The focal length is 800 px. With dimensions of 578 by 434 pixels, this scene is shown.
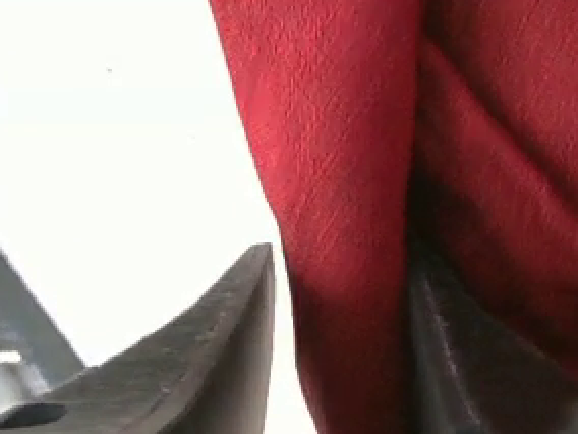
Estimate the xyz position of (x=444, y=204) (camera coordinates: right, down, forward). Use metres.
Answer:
(0.027, -0.002, 0.139)

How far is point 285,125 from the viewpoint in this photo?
130 mm

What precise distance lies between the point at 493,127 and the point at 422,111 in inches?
0.55

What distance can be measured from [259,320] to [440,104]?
45mm

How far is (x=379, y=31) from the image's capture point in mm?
118

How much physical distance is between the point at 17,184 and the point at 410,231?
232 mm

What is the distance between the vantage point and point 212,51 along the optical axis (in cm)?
18.2

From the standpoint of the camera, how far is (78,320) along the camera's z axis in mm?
353

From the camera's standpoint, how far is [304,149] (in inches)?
5.05

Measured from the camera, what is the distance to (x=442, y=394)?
0.272ft

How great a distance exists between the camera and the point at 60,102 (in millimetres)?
265

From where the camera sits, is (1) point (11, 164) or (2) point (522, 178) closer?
(2) point (522, 178)

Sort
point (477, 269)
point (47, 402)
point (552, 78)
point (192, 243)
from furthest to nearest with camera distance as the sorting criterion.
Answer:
point (192, 243)
point (477, 269)
point (552, 78)
point (47, 402)

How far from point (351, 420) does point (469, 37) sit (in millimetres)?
71

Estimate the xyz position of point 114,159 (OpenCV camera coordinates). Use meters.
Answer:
(-0.053, -0.018, 0.251)

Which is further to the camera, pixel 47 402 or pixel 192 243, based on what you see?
pixel 192 243

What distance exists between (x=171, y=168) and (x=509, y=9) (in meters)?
0.13

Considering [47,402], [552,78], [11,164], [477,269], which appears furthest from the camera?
[11,164]

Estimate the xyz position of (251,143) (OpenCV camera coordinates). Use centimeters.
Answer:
(-0.6, -1.3, 14.1)

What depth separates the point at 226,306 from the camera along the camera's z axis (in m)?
0.11

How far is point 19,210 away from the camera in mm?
351

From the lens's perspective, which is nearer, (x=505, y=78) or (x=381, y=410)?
(x=505, y=78)

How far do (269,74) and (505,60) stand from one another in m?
0.04
